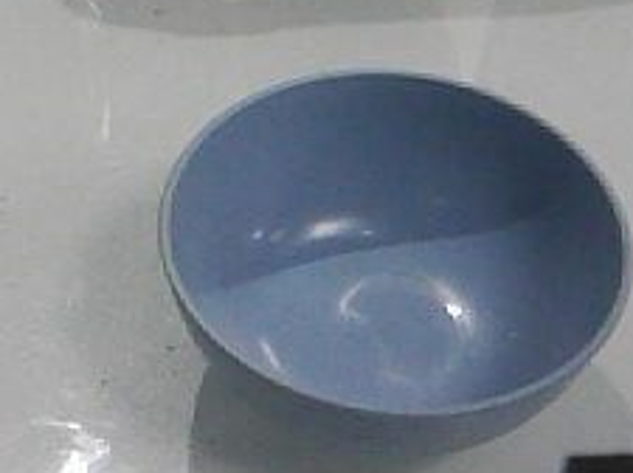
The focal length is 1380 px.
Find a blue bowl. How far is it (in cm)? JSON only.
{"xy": [395, 254], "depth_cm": 45.5}
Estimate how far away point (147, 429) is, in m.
0.419
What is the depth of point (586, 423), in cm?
41.8
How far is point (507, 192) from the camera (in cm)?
44.3
